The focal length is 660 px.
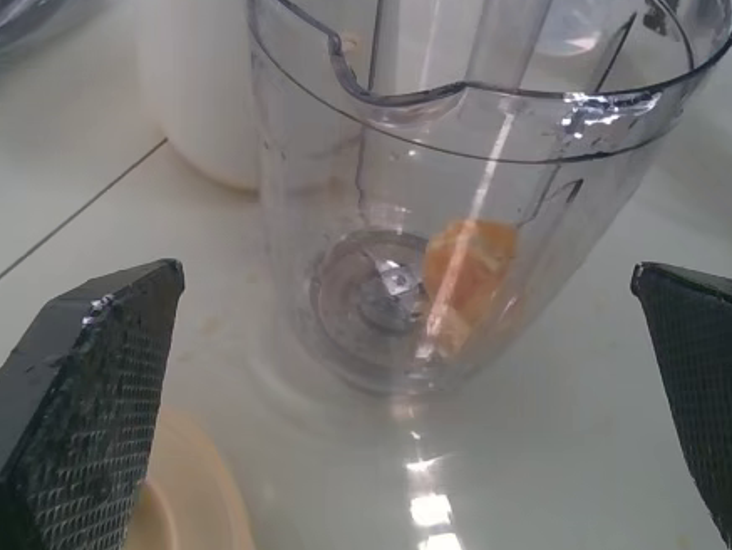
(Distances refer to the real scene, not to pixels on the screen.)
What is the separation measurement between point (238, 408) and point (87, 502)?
0.689 ft

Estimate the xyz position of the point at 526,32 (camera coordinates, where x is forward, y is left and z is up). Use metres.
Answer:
(0.236, -0.058, 0.088)

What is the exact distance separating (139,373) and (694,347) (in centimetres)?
7.0

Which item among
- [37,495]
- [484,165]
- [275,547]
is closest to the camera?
[37,495]

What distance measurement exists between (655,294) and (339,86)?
72 millimetres

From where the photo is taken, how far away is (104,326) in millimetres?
72

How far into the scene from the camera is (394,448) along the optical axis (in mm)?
272

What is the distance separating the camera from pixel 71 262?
30.6cm

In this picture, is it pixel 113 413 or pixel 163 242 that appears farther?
pixel 163 242

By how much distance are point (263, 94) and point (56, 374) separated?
113mm

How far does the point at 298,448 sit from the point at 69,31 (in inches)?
12.22

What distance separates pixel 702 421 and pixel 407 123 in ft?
0.24

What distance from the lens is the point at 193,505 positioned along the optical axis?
0.731 feet

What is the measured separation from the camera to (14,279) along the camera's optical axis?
29.6 centimetres

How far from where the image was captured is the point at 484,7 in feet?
0.78

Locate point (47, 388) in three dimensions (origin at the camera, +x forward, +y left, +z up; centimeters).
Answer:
(6.2, 3.0, -1.1)

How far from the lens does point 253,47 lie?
0.500ft

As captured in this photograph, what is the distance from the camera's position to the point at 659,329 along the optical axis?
0.10m

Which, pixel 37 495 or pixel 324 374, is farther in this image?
pixel 324 374

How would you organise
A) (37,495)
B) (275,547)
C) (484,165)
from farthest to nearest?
1. (275,547)
2. (484,165)
3. (37,495)

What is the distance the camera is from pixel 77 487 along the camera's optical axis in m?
0.07

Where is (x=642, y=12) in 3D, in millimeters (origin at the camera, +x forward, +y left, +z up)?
(193, -82, 78)
